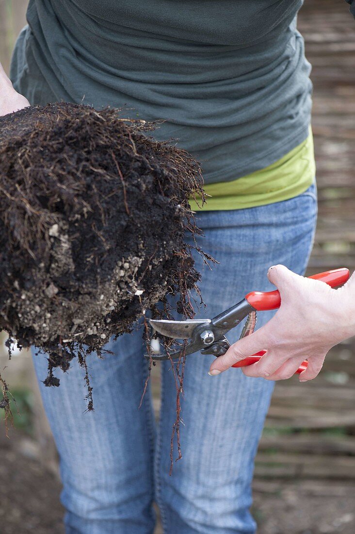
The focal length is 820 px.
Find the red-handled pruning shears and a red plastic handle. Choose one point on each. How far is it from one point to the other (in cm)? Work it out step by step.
Red-handled pruning shears: at (226, 321), depth ≈ 78.6 cm
Red plastic handle: at (275, 298), depth ≈ 75.6 cm
Difference in the image plane ≈ 5.0 cm
Depth difference = 78.6 − 75.6 = 3.0 cm
Total distance = √(difference in the image plane² + depth difference²) = √(5.0² + 3.0²) = 5.8 cm
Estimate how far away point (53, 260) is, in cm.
67.7
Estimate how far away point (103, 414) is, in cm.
94.0
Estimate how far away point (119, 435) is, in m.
0.961
